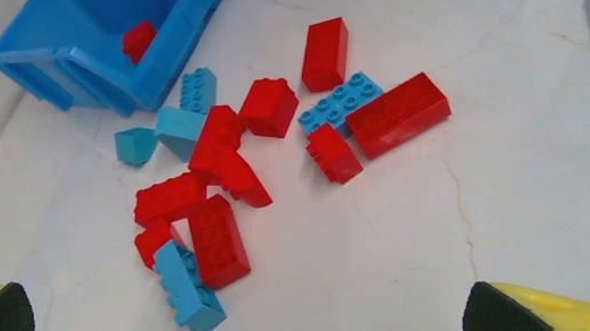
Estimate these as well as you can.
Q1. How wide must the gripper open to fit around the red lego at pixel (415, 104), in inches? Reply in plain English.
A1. The physical width of the red lego at pixel (415, 104) comes out to 1.4 inches.

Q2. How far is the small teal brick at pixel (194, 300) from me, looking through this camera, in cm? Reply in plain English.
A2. The estimated depth of the small teal brick at pixel (194, 300) from the camera is 29.6 centimetres.

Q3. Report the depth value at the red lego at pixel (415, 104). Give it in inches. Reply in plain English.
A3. In this image, the depth of the red lego at pixel (415, 104) is roughly 11.9 inches.

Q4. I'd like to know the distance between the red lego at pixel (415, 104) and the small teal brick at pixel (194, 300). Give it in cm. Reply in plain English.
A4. The direct distance between the red lego at pixel (415, 104) and the small teal brick at pixel (194, 300) works out to 19.9 centimetres.

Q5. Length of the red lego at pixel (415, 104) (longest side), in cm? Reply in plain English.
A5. Measured along its longest side, the red lego at pixel (415, 104) is about 6.4 centimetres.

